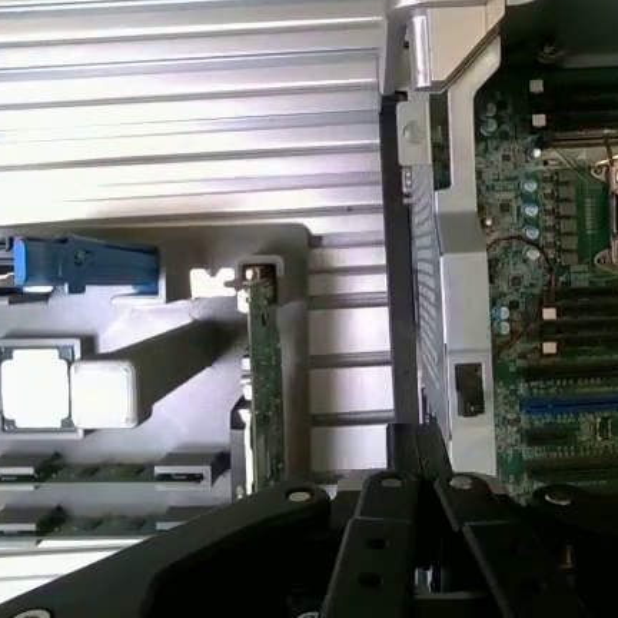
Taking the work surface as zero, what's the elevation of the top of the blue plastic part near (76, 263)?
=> 0.166 m
